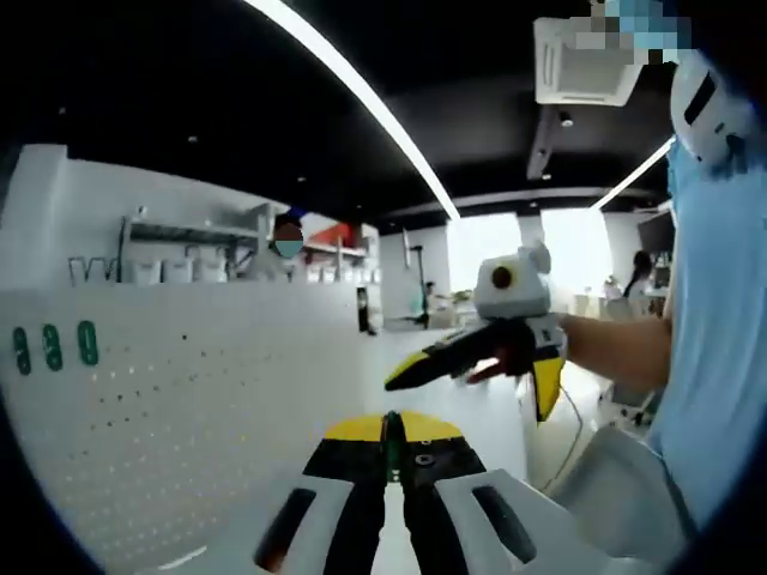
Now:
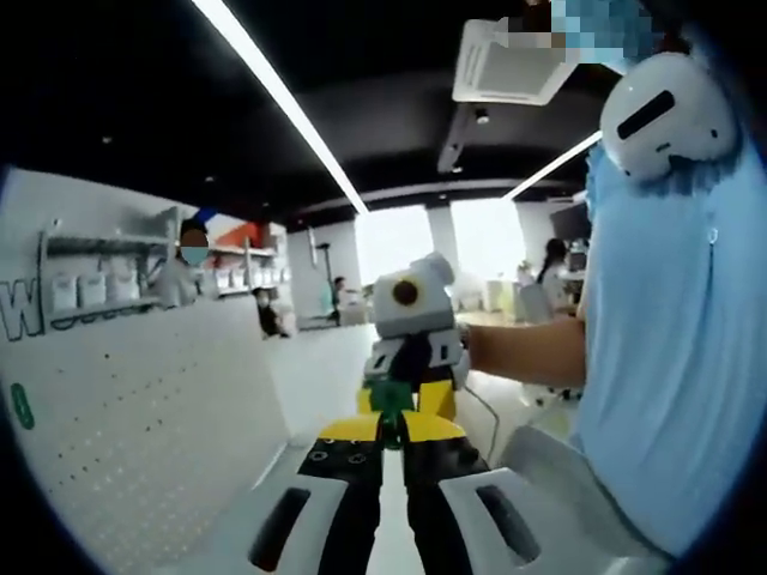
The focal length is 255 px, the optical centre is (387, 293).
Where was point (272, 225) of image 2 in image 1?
[364, 227]
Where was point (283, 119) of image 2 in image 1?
[372, 123]
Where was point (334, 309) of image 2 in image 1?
[424, 312]
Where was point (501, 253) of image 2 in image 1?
[589, 266]
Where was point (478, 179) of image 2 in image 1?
[567, 186]
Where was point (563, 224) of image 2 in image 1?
[649, 235]
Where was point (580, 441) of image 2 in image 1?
[658, 439]
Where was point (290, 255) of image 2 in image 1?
[381, 257]
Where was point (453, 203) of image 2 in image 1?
[543, 211]
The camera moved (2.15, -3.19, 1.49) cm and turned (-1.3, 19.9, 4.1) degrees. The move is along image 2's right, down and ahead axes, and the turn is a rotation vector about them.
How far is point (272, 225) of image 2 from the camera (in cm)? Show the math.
Match in image 1: (364, 227)
Lens distortion: too large to triangulate
Estimated depth ≈ 472.1 cm
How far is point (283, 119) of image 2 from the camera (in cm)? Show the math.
Match in image 1: (372, 123)
Lens distortion: too large to triangulate
Estimated depth ≈ 198.7 cm
